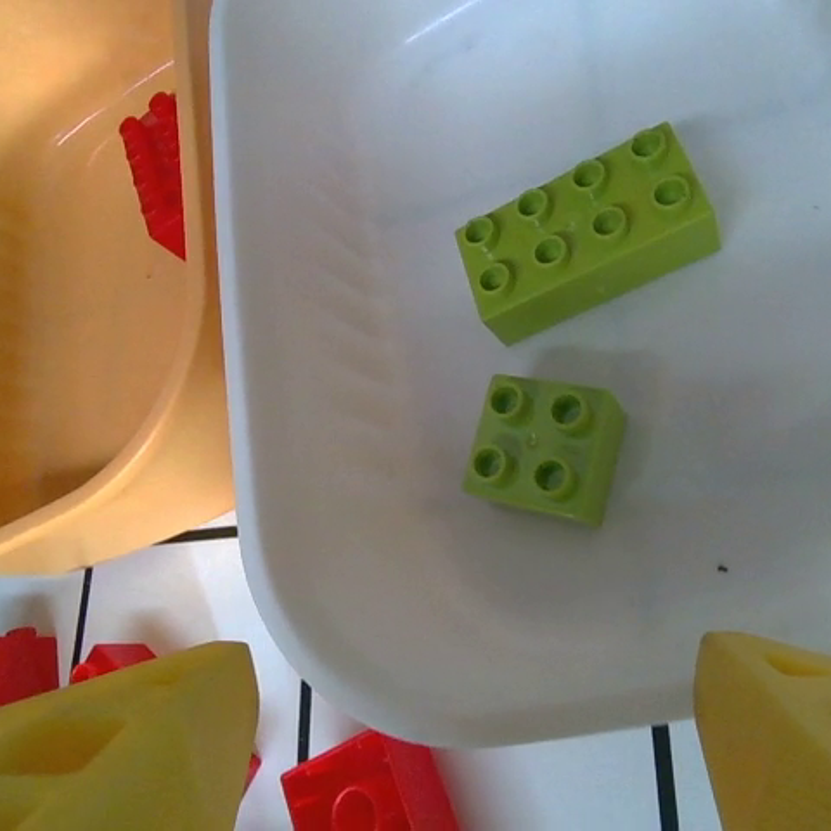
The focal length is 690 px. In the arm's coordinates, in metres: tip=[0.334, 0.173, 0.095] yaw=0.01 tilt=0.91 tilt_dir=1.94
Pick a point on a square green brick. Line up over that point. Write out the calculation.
Square green brick: at (544, 457)
Going straight down, the gripper lands at: (614, 678)
Gap right in the image ≈ -0.007 m
Gap up in the image ≈ 0.049 m
Image right, in the arm's axes = (cos(yaw), sin(yaw)) = (cos(0.01), sin(0.01)) = (1.000, 0.010)
Image up, in the arm's axes = (-sin(yaw), cos(yaw)) = (-0.010, 1.000)
Move = gap right × image right + gap up × image up = -0.007 × (1.000, 0.010) + 0.049 × (-0.010, 1.000) = (-0.007, 0.049) m
Target = tip + move = (0.334, 0.173) + (-0.007, 0.049) = (0.327, 0.222) m
Length of the move = √((-0.007)² + 0.049²) = 0.049 m
Lined up before the move (within 0.02 m)? 0.049 ≥ 0.02, so no
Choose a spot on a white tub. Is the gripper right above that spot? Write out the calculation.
White tub: at (812, 380)
Going straight down, the gripper lands at: (614, 678)
Gap right in the image ≈ 0.055 m
Gap up in the image ≈ 0.065 m
Image right, in the arm's axes = (cos(yaw), sin(yaw)) = (cos(0.01), sin(0.01)) = (1.000, 0.010)
Image up, in the arm's axes = (-sin(yaw), cos(yaw)) = (-0.010, 1.000)
Move = gap right × image right + gap up × image up = 0.055 × (1.000, 0.010) + 0.065 × (-0.010, 1.000) = (0.054, 0.066) m
Target = tip + move = (0.334, 0.173) + (0.054, 0.066) = (0.388, 0.239) m
Length of the move = √(0.054² + 0.066²) = 0.085 m
Lined up (within 0.02 m)? 0.085 ≥ 0.02, so no
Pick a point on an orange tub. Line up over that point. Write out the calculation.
Orange tub: at (66, 445)
Going straight down, the gripper lands at: (614, 678)
Gap right in the image ≈ -0.205 m
Gap up in the image ≈ 0.089 m
Image right, in the arm's axes = (cos(yaw), sin(yaw)) = (cos(0.01), sin(0.01)) = (1.000, 0.010)
Image up, in the arm's axes = (-sin(yaw), cos(yaw)) = (-0.010, 1.000)
Move = gap right × image right + gap up × image up = -0.205 × (1.000, 0.010) + 0.089 × (-0.010, 1.000) = (-0.206, 0.087) m
Target = tip + move = (0.334, 0.173) + (-0.206, 0.087) = (0.128, 0.260) m
Length of the move = √((-0.206)² + 0.087²) = 0.224 m
Lined up before the move (within 0.02 m)? 0.224 ≥ 0.02, so no
